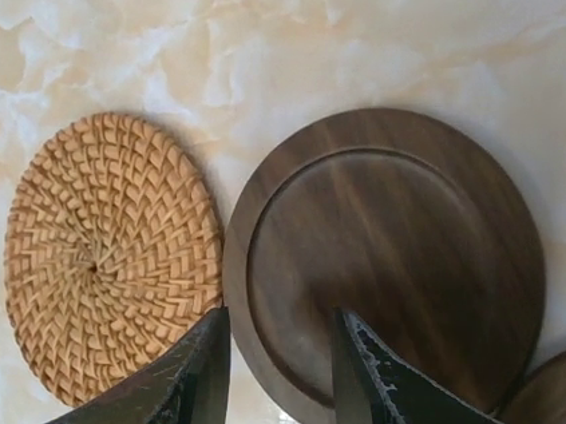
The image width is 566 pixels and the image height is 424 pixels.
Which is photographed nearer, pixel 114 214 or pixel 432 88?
pixel 432 88

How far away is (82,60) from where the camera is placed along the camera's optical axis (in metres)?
0.22

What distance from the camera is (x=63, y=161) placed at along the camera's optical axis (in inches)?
8.35

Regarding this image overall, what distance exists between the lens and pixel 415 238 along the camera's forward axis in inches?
5.71

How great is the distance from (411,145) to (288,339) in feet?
0.21

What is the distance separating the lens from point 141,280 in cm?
19.3

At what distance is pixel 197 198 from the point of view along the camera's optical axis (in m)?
0.18

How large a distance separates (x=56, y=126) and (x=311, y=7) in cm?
11.3

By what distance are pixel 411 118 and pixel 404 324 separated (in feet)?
0.17

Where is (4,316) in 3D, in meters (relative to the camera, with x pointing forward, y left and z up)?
(0.239, 0.115, -0.043)

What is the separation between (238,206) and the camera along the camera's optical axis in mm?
172

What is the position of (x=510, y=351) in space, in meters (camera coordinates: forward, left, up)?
(0.132, -0.053, -0.033)

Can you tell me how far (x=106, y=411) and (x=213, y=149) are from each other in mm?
115

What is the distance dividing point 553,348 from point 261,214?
0.08 metres

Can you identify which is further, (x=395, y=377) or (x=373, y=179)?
(x=373, y=179)

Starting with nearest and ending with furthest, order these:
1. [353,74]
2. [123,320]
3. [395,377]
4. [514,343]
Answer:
[395,377] < [514,343] < [353,74] < [123,320]

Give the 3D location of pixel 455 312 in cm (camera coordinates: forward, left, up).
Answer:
(13.9, -4.2, -2.5)

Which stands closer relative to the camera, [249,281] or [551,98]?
[551,98]

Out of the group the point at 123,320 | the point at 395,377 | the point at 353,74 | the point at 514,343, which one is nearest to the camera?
the point at 395,377

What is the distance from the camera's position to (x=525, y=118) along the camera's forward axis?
13.7 cm

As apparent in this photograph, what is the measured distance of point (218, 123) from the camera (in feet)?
0.61

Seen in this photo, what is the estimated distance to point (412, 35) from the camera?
15.3 centimetres
